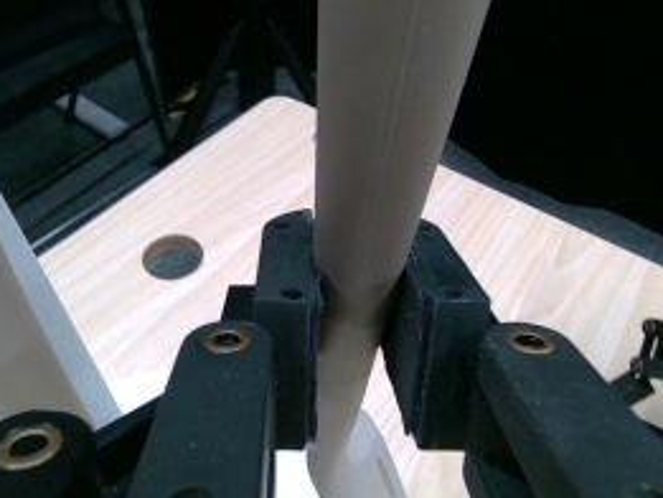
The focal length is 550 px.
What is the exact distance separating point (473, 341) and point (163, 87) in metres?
1.638

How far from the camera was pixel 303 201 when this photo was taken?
0.512m

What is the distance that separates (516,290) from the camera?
464mm

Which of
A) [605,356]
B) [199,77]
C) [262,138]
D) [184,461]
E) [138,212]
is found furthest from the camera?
[199,77]

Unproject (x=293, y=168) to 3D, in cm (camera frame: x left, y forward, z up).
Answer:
(3.8, 54.3, 7.9)

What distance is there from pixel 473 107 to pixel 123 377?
117.6cm

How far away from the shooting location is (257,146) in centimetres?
56.3

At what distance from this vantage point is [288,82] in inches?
66.26

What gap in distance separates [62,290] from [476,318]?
41.1cm

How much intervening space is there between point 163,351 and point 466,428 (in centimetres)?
34.3

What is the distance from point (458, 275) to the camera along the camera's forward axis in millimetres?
91

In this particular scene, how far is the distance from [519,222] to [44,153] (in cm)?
137.1

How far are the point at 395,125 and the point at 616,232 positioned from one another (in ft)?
4.756

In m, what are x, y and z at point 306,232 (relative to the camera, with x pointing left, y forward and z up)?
(0.005, 0.109, 0.003)

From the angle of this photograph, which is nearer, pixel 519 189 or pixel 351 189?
pixel 351 189

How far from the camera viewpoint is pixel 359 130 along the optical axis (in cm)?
6.9

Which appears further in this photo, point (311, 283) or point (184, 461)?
point (311, 283)

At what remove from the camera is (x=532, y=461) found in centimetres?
6.1

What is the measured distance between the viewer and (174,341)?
40.1 cm

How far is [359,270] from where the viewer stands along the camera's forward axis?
89 millimetres

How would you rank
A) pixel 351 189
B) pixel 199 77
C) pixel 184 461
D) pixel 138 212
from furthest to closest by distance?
pixel 199 77, pixel 138 212, pixel 351 189, pixel 184 461

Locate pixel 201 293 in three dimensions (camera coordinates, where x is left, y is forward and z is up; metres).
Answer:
(0.103, 0.432, -0.035)
